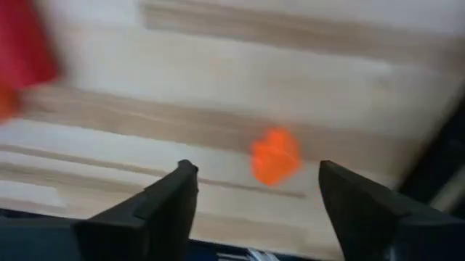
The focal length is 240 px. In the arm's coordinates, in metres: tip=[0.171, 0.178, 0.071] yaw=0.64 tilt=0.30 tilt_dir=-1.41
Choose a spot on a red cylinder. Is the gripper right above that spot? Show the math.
Red cylinder: at (27, 67)
Spot straight below the gripper: (266, 96)
Error right in the image ≈ -0.160 m
Error up in the image ≈ 0.022 m
Image right, in the arm's axes = (cos(yaw), sin(yaw)) = (cos(0.64), sin(0.64)) = (0.802, 0.597)
Image up, in the arm's axes = (-sin(yaw), cos(yaw)) = (-0.597, 0.802)
Move = error right × image right + error up × image up = -0.160 × (0.802, 0.597) + 0.022 × (-0.597, 0.802) = (-0.141, -0.078) m
Target = tip + move = (0.171, 0.178) + (-0.141, -0.078) = (0.030, 0.100) m
Length of the move = √((-0.141)² + (-0.078)²) = 0.161 m
Lined up (within 0.02 m)? 0.161 ≥ 0.02, so no
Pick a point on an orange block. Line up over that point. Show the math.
Orange block: at (277, 163)
Spot straight below the gripper: (266, 96)
Error right in the image ≈ 0.011 m
Error up in the image ≈ -0.036 m
Image right, in the arm's axes = (cos(yaw), sin(yaw)) = (cos(0.64), sin(0.64)) = (0.802, 0.597)
Image up, in the arm's axes = (-sin(yaw), cos(yaw)) = (-0.597, 0.802)
Move = error right × image right + error up × image up = 0.011 × (0.802, 0.597) + (-0.036) × (-0.597, 0.802) = (0.030, -0.022) m
Target = tip + move = (0.171, 0.178) + (0.030, -0.022) = (0.201, 0.156) m
Length of the move = √(0.030² + (-0.022)²) = 0.037 m
Already lined up (within 0.02 m)? 0.037 ≥ 0.02, so no
